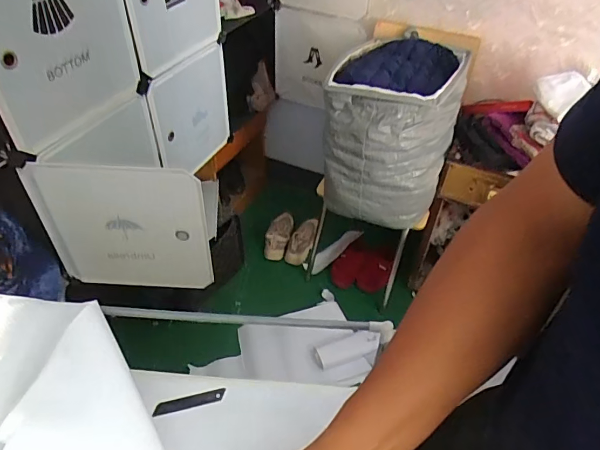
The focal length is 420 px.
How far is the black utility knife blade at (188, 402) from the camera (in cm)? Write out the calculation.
Edges: (154, 411), (224, 393)
Physical size ≈ 10.3 cm
Size in the image = sqrt((224 - 154)^2 + (411 - 393)^2) = 72 px
Depth = focal length * physical size / size in the image = 420 * 10.3 / 72 = 60.1 cm
